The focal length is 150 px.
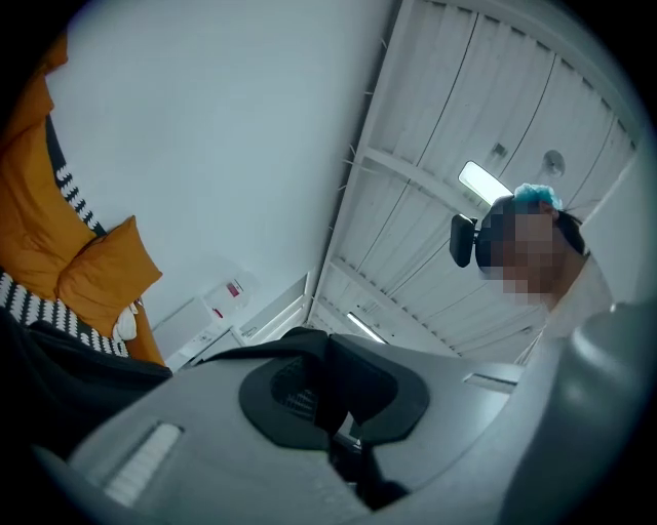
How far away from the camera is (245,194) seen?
1.017 m

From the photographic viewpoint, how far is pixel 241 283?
1.318 m

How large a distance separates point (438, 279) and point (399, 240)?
785mm

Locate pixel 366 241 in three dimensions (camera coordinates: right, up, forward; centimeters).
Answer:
(62.8, 29.1, 240.8)

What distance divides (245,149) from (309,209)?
104.9 cm

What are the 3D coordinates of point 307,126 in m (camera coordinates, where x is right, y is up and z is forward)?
(-0.157, 1.053, 0.996)

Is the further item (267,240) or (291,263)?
(291,263)

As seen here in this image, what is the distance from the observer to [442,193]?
1210 millimetres

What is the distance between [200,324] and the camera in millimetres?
987

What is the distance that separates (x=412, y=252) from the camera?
6.485 ft

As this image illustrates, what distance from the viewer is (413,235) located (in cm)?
183.9

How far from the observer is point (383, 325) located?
10.880 ft

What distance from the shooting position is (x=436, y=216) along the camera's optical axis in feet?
4.989

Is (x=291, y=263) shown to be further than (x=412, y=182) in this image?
Yes

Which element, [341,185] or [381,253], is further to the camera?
[381,253]

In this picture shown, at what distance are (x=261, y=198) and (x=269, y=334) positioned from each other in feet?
14.159

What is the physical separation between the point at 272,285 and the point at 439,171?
8.356 ft

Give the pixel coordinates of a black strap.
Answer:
[270, 345]
